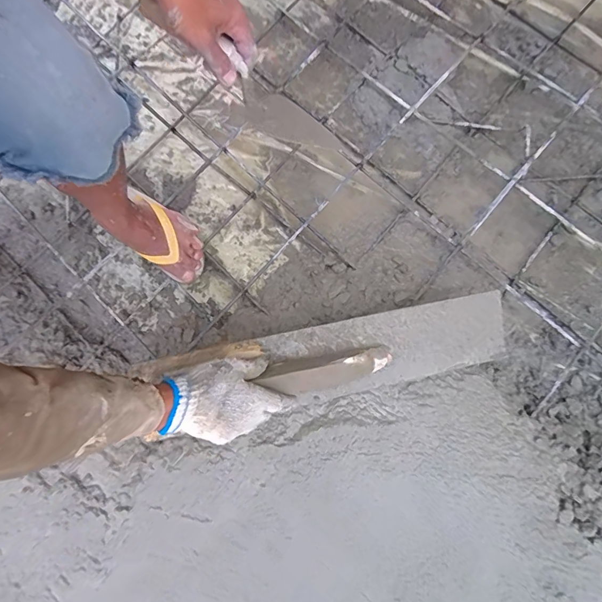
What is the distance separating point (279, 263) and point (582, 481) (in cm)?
64.4

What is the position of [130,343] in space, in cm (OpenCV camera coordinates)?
(-33.5, 8.3, 79.7)

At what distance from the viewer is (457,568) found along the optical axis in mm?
638

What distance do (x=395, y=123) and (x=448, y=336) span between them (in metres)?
0.483

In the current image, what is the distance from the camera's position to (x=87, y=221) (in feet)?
2.758

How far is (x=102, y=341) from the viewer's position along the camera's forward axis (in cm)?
79.0

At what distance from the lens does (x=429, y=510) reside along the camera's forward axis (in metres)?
0.654

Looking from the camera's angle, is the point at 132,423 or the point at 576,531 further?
the point at 576,531

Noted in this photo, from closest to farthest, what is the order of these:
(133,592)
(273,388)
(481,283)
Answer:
(273,388) → (133,592) → (481,283)

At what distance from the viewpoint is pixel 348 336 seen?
0.623 metres

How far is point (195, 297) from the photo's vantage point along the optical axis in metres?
0.811

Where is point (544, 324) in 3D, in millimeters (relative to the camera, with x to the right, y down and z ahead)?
(471, 46, 801)

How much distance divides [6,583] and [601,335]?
3.685ft

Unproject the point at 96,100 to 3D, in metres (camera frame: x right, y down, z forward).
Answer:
(-0.181, -0.177, 0.358)

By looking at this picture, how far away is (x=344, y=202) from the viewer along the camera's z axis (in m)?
0.847

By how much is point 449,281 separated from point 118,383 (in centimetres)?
61.1

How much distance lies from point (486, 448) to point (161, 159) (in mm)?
829

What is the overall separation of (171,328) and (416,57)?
2.576ft

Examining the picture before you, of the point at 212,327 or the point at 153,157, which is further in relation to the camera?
the point at 153,157

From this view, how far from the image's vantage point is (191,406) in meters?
0.475

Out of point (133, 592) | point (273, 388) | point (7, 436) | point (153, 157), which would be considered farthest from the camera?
point (153, 157)

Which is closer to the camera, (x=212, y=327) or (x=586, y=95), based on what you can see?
(x=212, y=327)

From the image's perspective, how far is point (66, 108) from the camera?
0.335m
